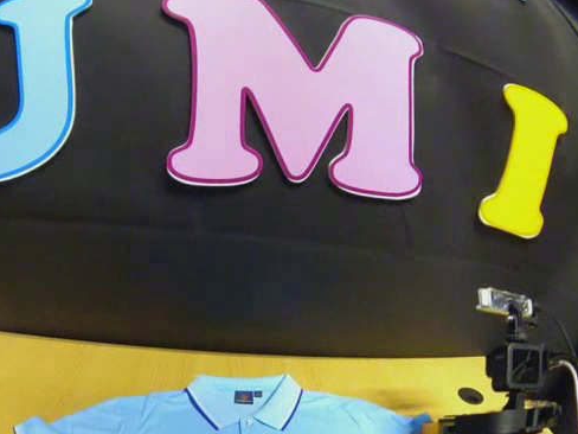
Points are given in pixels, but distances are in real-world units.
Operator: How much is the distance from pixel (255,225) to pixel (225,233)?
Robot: 4.0 centimetres
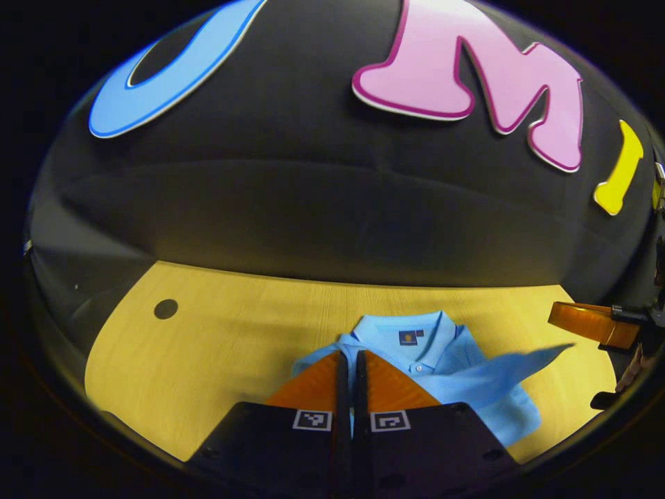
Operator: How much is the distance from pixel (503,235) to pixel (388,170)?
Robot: 21.2 centimetres
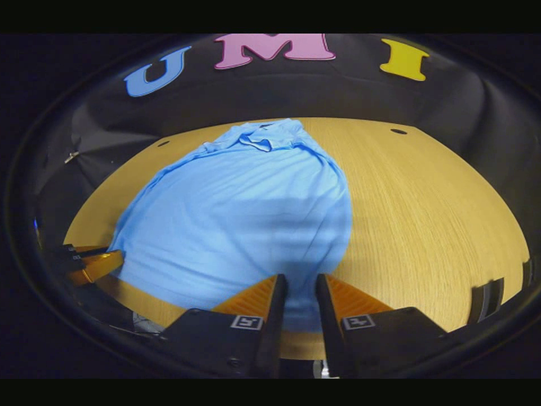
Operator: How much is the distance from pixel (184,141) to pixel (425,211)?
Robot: 76.4 centimetres
